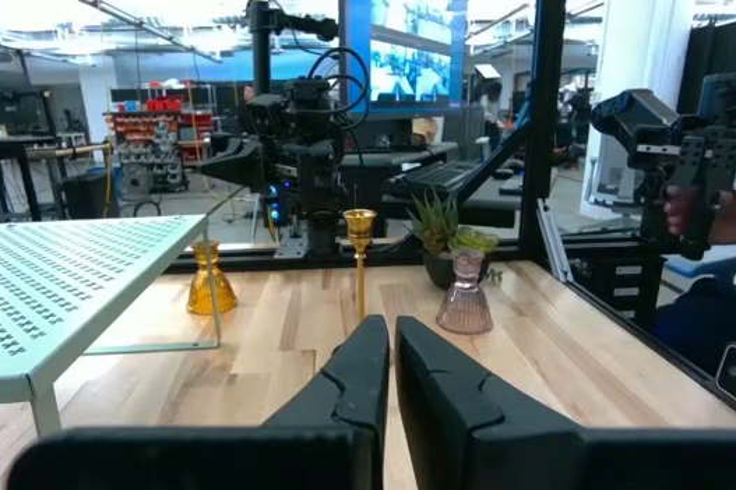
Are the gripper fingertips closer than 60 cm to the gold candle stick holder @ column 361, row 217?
Yes.
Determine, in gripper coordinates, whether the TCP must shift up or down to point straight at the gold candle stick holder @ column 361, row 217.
Down.
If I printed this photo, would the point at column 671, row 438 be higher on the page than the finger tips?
No.
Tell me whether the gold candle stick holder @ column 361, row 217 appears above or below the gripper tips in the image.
Above.
